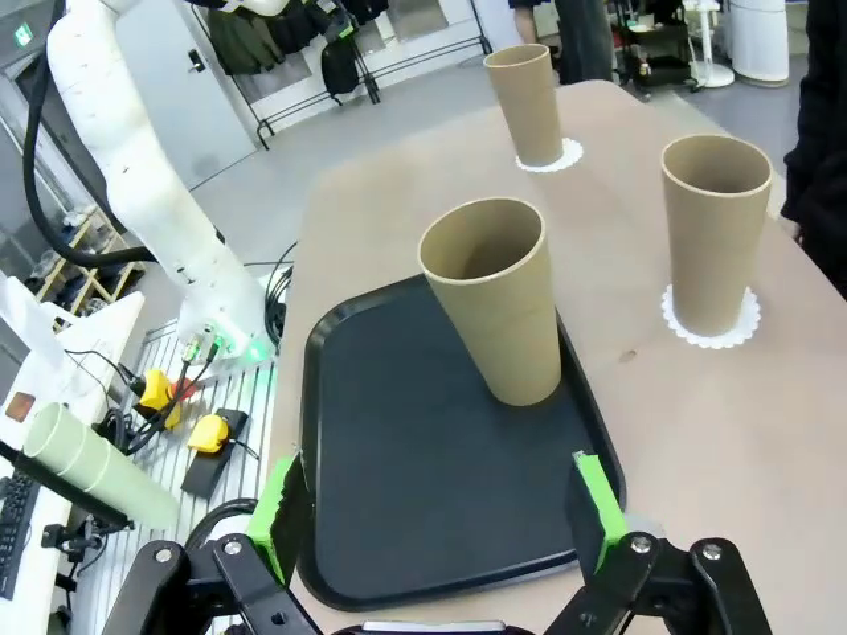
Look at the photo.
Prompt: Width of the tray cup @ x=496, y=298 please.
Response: 73 mm

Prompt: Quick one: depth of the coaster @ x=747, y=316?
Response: 368 mm

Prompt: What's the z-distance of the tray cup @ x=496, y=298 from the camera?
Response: 286 mm

